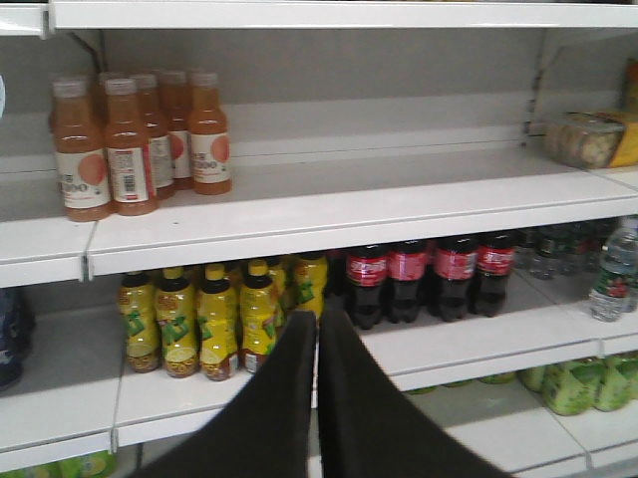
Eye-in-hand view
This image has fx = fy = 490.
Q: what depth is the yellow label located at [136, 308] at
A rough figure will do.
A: ~805 mm
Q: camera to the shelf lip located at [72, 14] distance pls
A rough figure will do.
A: ~518 mm
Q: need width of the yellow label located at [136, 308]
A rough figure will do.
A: ~49 mm
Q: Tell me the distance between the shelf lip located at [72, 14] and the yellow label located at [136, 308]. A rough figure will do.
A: ~459 mm
